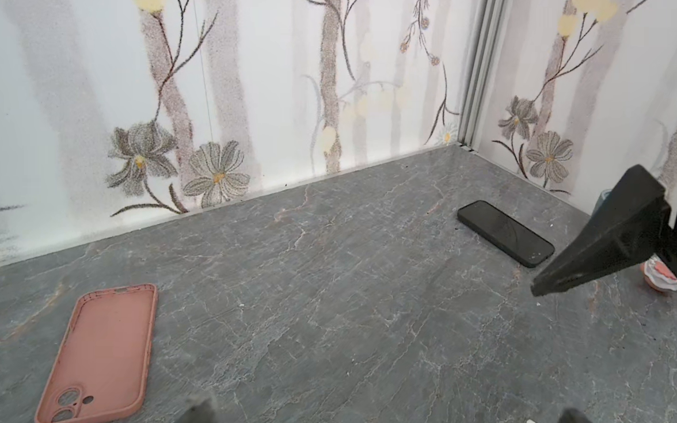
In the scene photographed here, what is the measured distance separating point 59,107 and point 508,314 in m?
0.587

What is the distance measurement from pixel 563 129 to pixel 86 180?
82.0 cm

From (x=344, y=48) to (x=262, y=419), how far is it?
54.7cm

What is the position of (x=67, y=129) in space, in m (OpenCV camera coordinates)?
(-0.324, -0.094, 0.513)

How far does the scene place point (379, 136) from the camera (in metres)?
0.801

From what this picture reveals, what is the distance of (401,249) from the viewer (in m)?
0.549

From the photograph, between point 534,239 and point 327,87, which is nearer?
point 534,239

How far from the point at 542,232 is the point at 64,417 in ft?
2.055

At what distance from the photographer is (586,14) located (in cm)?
65.4

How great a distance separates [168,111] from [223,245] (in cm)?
19.1

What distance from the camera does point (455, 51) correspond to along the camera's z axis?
0.823 m

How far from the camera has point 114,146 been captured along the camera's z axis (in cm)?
54.8

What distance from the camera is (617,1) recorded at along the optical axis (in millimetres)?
607

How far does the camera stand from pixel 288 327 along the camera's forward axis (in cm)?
43.4

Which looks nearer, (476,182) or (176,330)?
(176,330)

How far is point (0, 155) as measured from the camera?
491mm

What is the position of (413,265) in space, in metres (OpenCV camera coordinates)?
(0.106, 0.069, 0.522)

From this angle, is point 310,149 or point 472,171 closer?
point 310,149

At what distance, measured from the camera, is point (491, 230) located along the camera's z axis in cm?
58.1

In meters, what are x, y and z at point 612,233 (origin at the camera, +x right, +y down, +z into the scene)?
(0.138, 0.011, 0.179)

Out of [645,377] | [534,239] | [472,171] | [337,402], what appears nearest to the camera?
[337,402]

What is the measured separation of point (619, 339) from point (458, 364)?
0.694 feet

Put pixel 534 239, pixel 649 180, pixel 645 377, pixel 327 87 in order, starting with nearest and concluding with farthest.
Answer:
pixel 649 180 → pixel 645 377 → pixel 534 239 → pixel 327 87
